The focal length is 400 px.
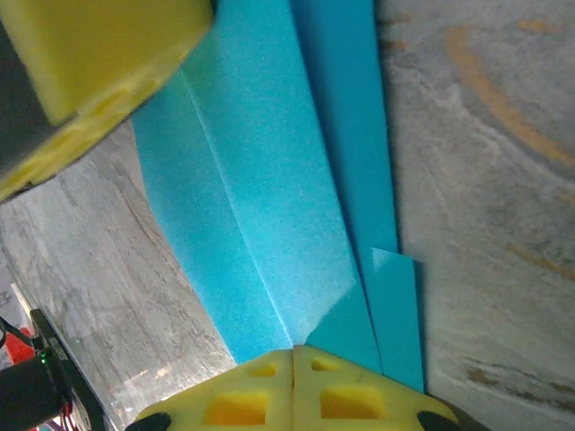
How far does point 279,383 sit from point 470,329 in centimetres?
3.5

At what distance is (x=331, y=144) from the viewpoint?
0.070 m

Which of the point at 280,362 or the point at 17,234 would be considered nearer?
the point at 280,362

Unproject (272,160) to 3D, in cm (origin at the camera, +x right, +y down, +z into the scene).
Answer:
(-0.3, -1.1, 8.2)

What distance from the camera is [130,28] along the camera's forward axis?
7.0 cm

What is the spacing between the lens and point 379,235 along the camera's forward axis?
0.068 m

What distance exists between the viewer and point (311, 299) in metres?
0.085

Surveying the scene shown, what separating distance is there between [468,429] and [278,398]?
0.104ft

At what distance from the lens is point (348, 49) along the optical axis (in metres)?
0.063

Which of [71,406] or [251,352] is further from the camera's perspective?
[71,406]

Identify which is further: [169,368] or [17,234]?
[17,234]

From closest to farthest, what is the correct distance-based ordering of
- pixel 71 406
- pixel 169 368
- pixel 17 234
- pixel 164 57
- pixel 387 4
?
pixel 387 4 → pixel 164 57 → pixel 169 368 → pixel 71 406 → pixel 17 234

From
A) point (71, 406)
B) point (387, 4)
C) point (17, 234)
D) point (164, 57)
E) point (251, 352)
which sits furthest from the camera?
point (17, 234)

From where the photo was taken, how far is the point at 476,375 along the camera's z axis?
0.062 metres

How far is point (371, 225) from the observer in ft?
0.224

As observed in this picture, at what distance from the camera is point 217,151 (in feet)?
0.318

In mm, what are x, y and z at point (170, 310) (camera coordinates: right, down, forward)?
(-44, 36, 151)

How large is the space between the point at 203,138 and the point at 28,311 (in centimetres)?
56.7

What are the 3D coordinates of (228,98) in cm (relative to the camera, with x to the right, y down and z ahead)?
(-1.3, -2.5, 8.6)

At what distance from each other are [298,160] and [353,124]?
1.5 cm

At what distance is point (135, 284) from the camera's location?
6.88 inches

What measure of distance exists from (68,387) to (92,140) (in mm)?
350
